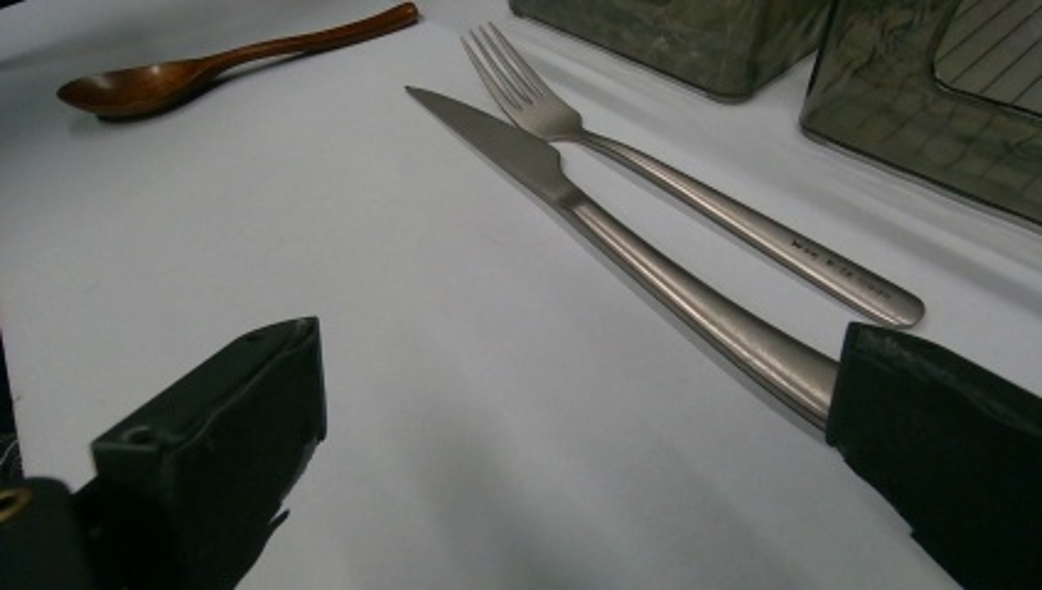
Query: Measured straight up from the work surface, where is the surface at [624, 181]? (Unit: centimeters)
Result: It's 0.0 cm up.
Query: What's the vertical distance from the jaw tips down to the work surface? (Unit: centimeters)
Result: The tips are 3.6 cm up.
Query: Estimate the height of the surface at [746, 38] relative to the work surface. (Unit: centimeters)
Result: Its height is 2.3 cm.
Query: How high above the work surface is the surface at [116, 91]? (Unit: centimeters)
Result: Its height is 1.5 cm.
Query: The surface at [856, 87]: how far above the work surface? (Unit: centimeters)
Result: Its height is 2.1 cm.
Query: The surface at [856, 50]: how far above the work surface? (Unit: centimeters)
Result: Its height is 3.1 cm.
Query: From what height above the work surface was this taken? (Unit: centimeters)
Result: The camera is at 12.9 cm.
